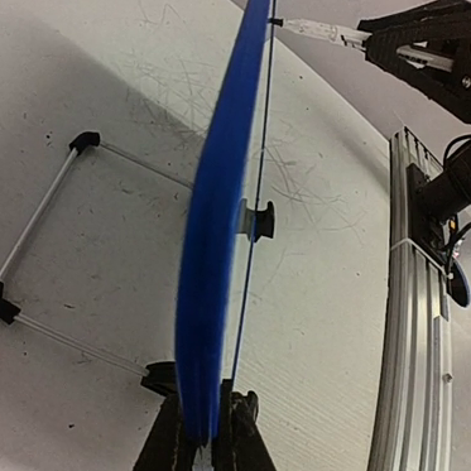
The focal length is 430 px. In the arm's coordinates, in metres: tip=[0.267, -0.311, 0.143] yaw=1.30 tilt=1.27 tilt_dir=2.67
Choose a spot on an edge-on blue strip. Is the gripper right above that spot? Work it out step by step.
Edge-on blue strip: at (211, 229)
Spot straight below the gripper: (60, 456)
Offset right in the image ~ -0.034 m, ignoring height (the point only appears right of the landing spot because of the viewpoint)
Offset up in the image ~ 0.004 m
Image right, in the arm's axes = (cos(yaw), sin(yaw)) = (cos(1.30), sin(1.30)) = (0.267, 0.964)
Image up, in the arm's axes = (-sin(yaw), cos(yaw)) = (-0.964, 0.267)
Move = offset right * image right + offset up * image up = -0.034 * (0.267, 0.964) + 0.004 * (-0.964, 0.267) = (-0.013, -0.032) m
New position = tip + move = (0.267, -0.311) + (-0.013, -0.032) = (0.254, -0.343) m
Length of the move = sqrt((-0.013)**2 + (-0.032)**2) = 0.035 m
Lined up (within 0.02 m)? 0.035 >= 0.02, so no
